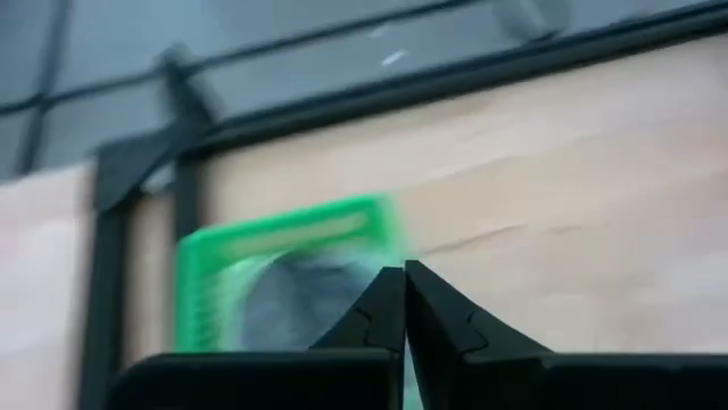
The camera depth at point (90, 290) is 0.234 meters.
The z-distance from the camera to point (697, 134) is 0.263 meters.
From the lens, point (217, 261) is about 0.200 meters away.
Relative to the camera, point (236, 304) sits at a depth of 0.189 meters.
When point (546, 320) and point (118, 214) are compared by distance to the camera, the closer is point (546, 320).
Point (236, 144) and point (217, 261) sit about 0.115 meters from each other.
Relative to the camera, point (236, 144) sits at a depth of 0.283 meters.
